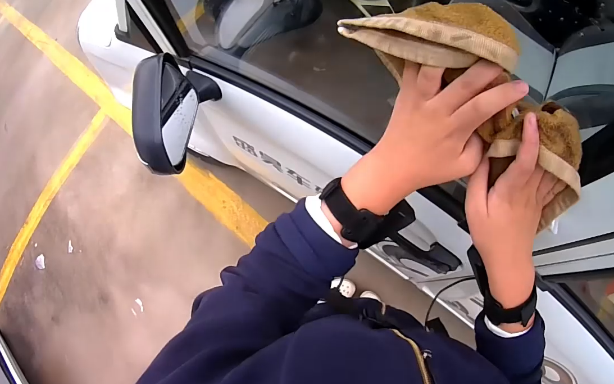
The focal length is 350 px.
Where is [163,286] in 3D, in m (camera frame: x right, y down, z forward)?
(-0.643, 0.410, 1.418)

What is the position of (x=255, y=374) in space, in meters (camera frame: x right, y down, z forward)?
(-0.032, 0.114, 0.196)

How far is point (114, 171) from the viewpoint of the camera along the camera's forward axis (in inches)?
62.17

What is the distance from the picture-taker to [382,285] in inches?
48.08

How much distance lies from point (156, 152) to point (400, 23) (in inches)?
14.20

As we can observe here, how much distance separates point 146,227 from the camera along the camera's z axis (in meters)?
1.50

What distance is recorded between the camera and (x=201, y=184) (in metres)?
1.53

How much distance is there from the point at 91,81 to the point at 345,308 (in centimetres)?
212.5

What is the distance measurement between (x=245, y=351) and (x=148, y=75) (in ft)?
1.36

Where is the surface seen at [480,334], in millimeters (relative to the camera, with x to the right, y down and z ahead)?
(196, 144, 323)

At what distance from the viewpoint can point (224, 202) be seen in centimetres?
149.6

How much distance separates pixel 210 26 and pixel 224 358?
2.414 ft

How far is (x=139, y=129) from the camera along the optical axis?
1.462ft

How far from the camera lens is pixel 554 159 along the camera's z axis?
217 mm

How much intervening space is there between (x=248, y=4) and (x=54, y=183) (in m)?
1.64

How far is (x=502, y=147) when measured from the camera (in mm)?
251

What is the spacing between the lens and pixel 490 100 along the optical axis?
21.3 centimetres

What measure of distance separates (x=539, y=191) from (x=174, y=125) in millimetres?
508
